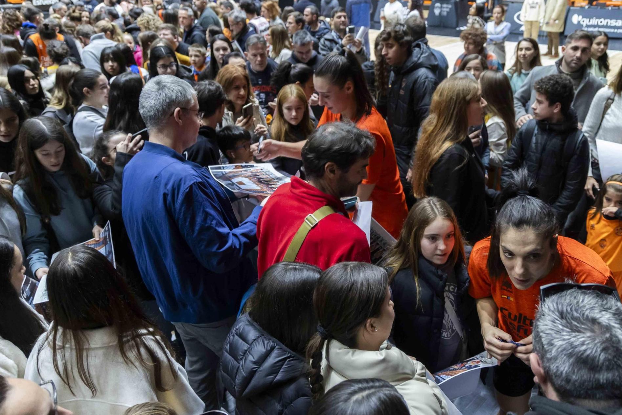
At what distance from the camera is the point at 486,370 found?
9.85 feet

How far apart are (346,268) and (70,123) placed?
3.35 meters

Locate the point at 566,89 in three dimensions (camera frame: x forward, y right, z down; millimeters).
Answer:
(3107, 1613, -747)

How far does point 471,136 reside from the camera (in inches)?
140

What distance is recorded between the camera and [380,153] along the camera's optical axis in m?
2.67

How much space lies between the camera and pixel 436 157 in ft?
8.90

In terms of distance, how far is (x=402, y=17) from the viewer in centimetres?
1031

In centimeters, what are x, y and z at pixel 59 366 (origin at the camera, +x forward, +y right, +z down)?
(166, -84, 53)

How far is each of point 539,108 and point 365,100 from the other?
121 cm

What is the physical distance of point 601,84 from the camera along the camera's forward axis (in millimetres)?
4445

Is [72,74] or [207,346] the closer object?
[207,346]

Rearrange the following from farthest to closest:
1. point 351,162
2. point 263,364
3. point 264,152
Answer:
point 264,152, point 351,162, point 263,364

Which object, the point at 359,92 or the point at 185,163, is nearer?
the point at 185,163

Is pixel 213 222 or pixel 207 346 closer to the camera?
pixel 213 222

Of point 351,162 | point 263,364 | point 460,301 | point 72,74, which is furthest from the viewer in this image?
point 72,74

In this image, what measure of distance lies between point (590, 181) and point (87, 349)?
11.4ft

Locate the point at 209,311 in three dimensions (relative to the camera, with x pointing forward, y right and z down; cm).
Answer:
(223, -46, 47)

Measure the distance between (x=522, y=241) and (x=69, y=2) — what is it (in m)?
12.4

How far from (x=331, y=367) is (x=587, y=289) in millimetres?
874

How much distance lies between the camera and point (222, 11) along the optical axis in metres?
10.5

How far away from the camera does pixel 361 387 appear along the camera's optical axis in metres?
1.19

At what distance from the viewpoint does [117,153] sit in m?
2.69

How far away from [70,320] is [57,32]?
771 cm
